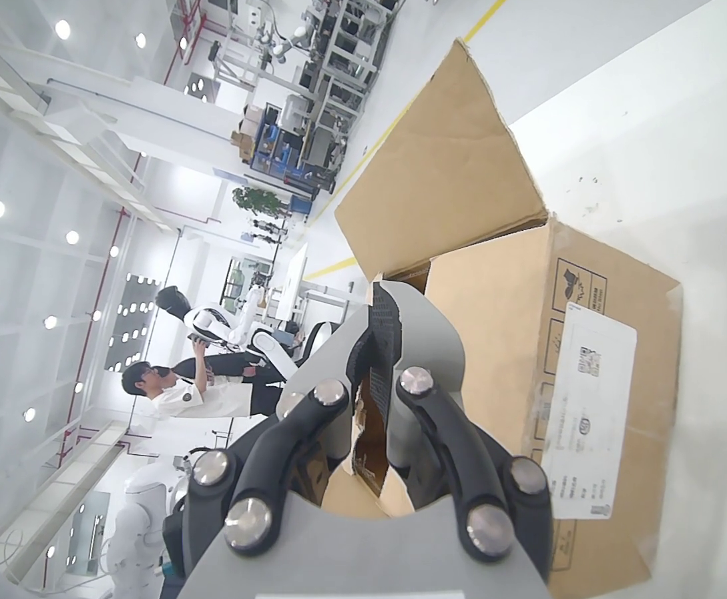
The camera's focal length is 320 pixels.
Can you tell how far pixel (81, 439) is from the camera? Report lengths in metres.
6.530 metres.

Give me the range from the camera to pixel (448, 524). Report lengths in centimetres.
5.7 centimetres.

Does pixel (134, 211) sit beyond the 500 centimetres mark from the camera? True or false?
True.

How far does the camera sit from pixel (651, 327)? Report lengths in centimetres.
21.2 centimetres.

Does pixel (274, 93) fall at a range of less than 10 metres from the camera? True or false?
True.

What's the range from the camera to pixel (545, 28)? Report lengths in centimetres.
138.4 centimetres.

